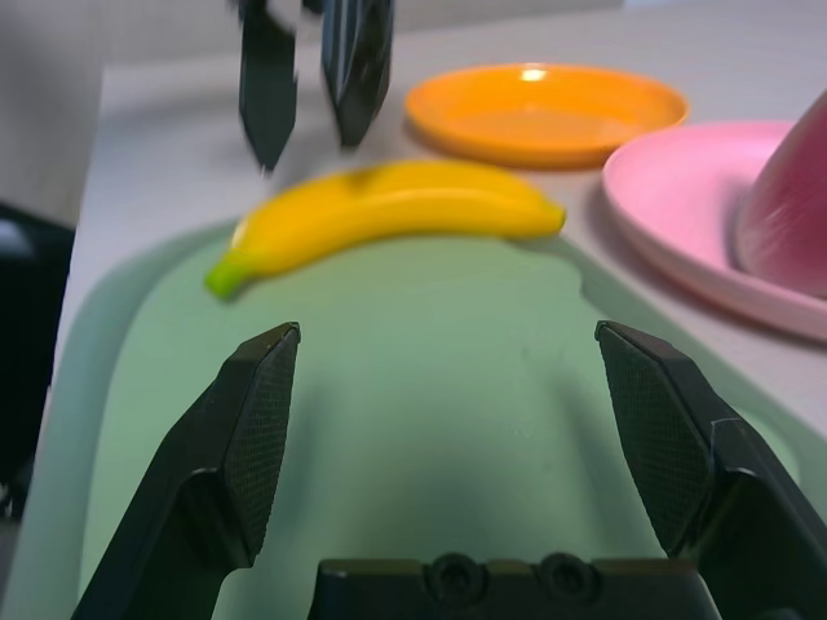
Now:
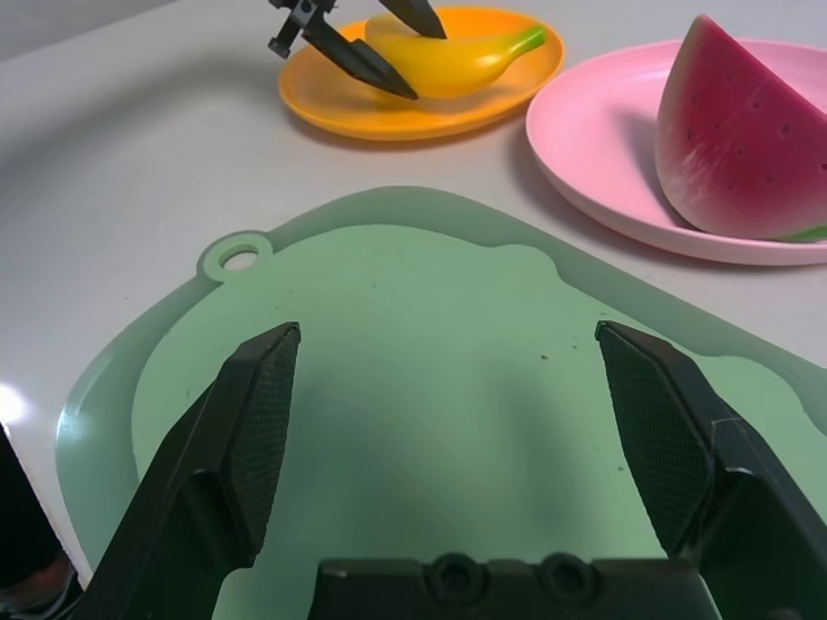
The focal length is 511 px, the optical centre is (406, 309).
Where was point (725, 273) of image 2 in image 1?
[772, 338]
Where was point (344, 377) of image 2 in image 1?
[332, 317]
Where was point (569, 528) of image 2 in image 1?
[466, 505]
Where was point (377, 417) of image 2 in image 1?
[342, 355]
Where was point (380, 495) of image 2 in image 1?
[306, 414]
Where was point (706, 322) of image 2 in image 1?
[723, 373]
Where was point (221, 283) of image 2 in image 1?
hidden
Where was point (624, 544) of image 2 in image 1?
[517, 540]
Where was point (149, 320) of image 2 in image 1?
[206, 235]
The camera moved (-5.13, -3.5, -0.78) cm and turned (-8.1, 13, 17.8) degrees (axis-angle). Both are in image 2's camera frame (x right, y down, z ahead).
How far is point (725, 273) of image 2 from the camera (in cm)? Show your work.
Same point in image 1: (772, 338)
Lens distortion: small
Corrected for the turn = (772, 338) rotated by (8.1, -13, -17.8) degrees = (606, 182)
Shift in x = 606 - 725 = -119 px
Pixels from centre = 606 - 406 = 200 px
Depth = (focal length · move right - pixels from centre · move ahead) / shift = (511 · (-5.13) - 200 · (-0.78)) / (-119) = (-2621.43 - (-156)) / (-119) = -2465.43 / (-119) = 20.7 cm
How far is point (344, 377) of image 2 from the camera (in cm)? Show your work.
Same point in image 1: (332, 317)
Lens distortion: small
Corrected for the turn = (332, 317) rotated by (8.1, -13, -17.8) degrees = (203, 286)
Shift in x = 203 - 344 = -141 px
Pixels from centre = 203 - 406 = -203 px
Depth = (focal length · move right - pixels from centre · move ahead) / shift = (511 · (-5.13) - (-203) · (-0.78)) / (-141) = (-2621.43 - 158.34) / (-141) = -2779.77 / (-141) = 19.7 cm
